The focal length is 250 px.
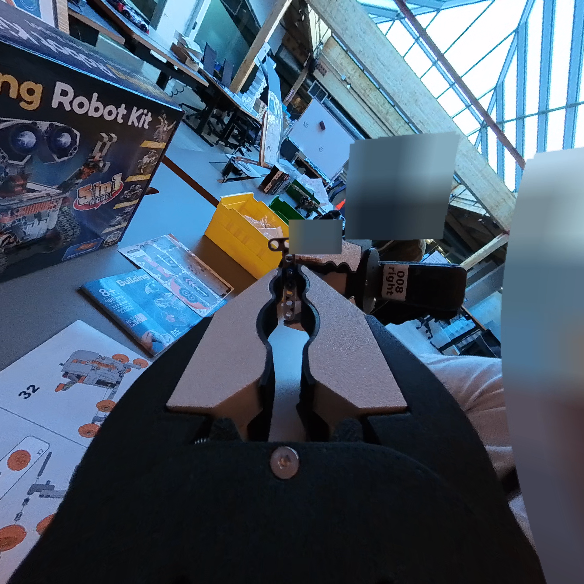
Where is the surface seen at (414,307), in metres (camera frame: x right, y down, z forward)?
(0.617, 0.080, 1.231)

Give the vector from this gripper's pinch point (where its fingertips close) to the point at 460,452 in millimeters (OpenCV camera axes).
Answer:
(38, 50, -98)

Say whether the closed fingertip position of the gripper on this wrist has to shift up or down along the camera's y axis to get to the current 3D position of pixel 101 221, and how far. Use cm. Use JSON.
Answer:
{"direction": "up", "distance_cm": 7.3}

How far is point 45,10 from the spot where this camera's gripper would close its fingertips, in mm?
371

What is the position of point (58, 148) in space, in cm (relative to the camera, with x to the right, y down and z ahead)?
(-18.8, -11.6, 19.7)

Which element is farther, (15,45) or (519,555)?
(15,45)

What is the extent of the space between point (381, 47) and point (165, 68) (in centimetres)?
506.3

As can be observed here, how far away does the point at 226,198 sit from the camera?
21.87 inches

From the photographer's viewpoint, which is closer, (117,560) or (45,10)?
(117,560)

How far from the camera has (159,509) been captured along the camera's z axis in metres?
0.04

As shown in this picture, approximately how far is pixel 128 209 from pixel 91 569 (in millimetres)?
392

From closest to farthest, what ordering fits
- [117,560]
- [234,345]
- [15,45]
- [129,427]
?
[117,560], [129,427], [234,345], [15,45]

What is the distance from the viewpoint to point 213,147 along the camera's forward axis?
399.0 cm

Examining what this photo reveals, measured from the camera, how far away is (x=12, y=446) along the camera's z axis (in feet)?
0.60

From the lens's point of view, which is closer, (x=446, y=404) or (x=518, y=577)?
(x=518, y=577)

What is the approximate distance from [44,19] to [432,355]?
2.420ft

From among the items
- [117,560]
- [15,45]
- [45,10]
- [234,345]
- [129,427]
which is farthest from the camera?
[45,10]

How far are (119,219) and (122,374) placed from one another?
0.21 meters

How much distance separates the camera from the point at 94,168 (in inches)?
9.50

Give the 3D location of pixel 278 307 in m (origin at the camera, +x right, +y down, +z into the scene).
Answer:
(-0.027, 0.032, 0.496)

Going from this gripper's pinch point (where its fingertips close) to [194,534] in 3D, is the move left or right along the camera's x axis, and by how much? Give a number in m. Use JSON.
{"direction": "left", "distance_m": 0.016}

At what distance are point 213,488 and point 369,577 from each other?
0.03 meters

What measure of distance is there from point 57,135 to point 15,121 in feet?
0.10

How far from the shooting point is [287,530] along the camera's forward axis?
42 mm

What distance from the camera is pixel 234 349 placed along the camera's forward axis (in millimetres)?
82

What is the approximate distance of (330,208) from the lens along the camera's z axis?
186.2cm

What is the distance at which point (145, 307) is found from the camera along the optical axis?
340mm
